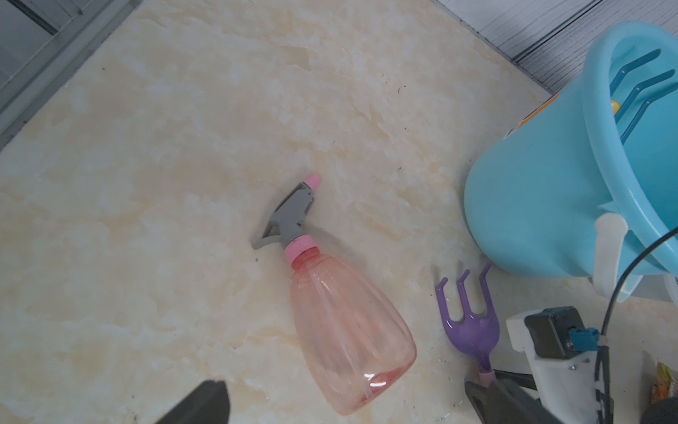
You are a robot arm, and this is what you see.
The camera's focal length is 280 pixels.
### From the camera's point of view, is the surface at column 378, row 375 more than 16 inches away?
No

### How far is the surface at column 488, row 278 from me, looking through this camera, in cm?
The surface at column 488, row 278 sits about 34.2 centimetres away.

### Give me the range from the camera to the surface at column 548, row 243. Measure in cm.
It's 25.2 centimetres away.

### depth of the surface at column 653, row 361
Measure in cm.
It's about 39.3 centimetres away.

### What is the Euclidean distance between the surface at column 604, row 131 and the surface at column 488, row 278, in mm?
Estimated: 204 millimetres.

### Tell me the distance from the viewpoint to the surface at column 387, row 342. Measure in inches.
Its depth is about 8.2 inches.

